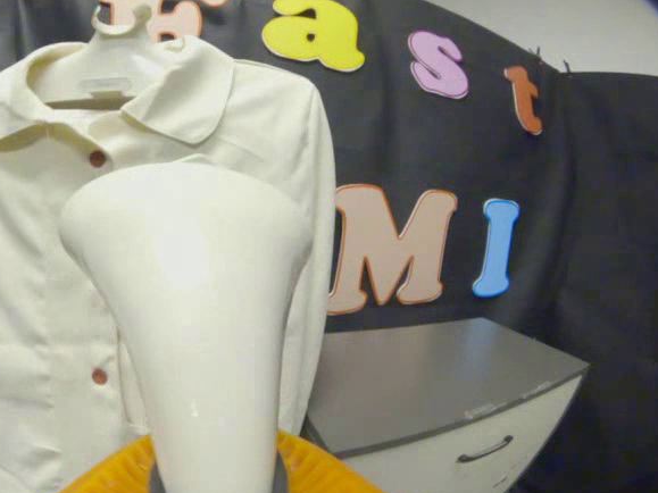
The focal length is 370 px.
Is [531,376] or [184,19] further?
[184,19]

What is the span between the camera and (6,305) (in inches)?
8.24

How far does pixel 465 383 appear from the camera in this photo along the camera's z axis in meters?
0.47

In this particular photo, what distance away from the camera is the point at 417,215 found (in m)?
0.85

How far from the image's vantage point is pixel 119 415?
9.79 inches

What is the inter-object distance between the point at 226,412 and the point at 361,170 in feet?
2.43

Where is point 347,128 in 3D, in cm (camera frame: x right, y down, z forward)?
(5.2, -29.1, 76.3)

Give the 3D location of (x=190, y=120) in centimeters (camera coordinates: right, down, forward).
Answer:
(-10.9, -12.3, 27.5)

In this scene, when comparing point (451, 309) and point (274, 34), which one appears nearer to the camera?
point (274, 34)

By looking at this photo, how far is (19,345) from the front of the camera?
212mm

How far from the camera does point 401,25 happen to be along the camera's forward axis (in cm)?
80.2

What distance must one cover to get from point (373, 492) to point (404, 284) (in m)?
0.79

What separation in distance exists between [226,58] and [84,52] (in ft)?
0.47

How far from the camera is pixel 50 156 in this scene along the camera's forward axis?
22.7cm

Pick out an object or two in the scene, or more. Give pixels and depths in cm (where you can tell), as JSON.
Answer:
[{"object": "white hanger", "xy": [110, 64]}, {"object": "handle", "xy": [485, 452], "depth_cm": 39.6}, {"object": "cream button-up shirt", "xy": [1, 286], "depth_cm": 20.8}, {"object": "white garment steamer", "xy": [189, 309]}]

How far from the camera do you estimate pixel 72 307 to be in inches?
9.29

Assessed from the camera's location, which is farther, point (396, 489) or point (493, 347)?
point (493, 347)

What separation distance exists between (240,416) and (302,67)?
0.80m
